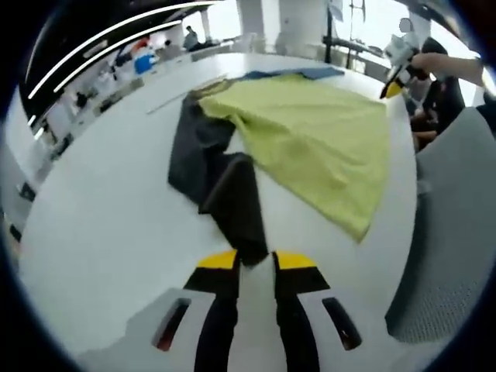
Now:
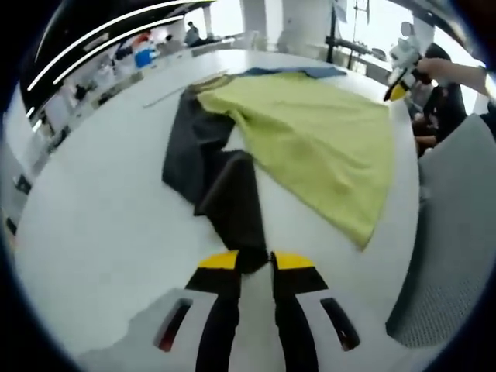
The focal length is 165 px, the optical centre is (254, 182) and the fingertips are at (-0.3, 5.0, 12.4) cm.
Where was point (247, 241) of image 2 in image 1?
[248, 236]
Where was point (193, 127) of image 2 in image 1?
[196, 132]
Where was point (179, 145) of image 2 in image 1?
[183, 149]
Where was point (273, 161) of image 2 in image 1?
[272, 161]
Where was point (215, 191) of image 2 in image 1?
[217, 191]
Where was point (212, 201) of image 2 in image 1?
[215, 201]
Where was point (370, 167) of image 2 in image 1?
[366, 163]
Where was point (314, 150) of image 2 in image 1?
[311, 150]
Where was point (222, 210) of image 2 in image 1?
[224, 211]
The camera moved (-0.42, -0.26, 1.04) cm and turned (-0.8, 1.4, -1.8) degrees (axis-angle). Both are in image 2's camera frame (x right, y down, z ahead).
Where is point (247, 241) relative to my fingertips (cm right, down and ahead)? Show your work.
Match in image 1: (248, 236)
Lens distortion: small
Without the rotation = (248, 236) rotated by (0.8, -1.4, 1.8) degrees = (242, 233)
Shift in y = 233 - 241 = -8 px, too small to triangulate
Depth ≈ 12.3 cm
Right of the camera ≈ -0.6 cm
Down from the camera ≈ 4.6 cm
Offset = (right, down, depth) - fingertips = (-0.6, 4.6, 12.3) - (-0.3, 5.0, 12.4) = (-0.3, -0.4, -0.1) cm
Between the fingers? yes
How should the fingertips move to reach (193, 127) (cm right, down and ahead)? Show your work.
Match in image 1: (196, 132)
Lens distortion: small
Without the rotation = (196, 132) rotated by (0.8, -1.4, 1.8) degrees = (193, 127)
Shift in x = 193 - 193 = 0 px, too small to triangulate
Depth ≈ 21.6 cm
Right of the camera ≈ -8.8 cm
Down from the camera ≈ -7.9 cm
Offset = (right, down, depth) - fingertips = (-8.8, -7.9, 21.6) - (-0.3, 5.0, 12.4) = (-8.5, -12.9, 9.2) cm
Between the fingers? no
